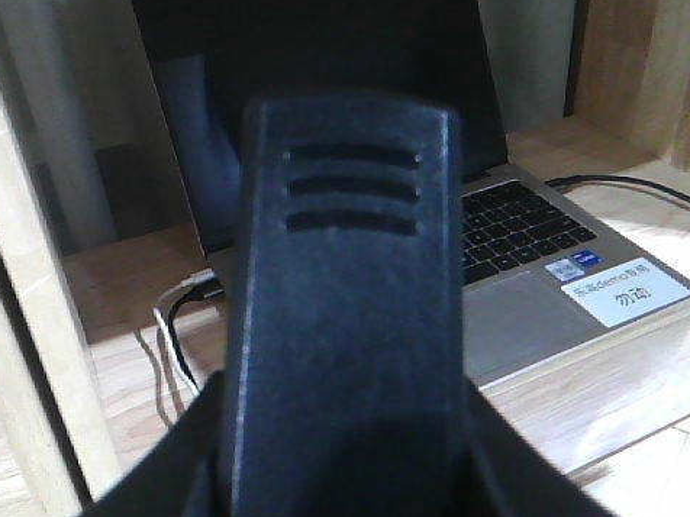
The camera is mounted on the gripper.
the stapler located at 347,299 distance from lens ... 9.4 cm.
lens-to-pixel 68,222 distance ... 69.5 cm.
measured depth of pixel 483,403 ... 11.3 cm.
camera range to pixel 361,504 ... 9.1 cm.
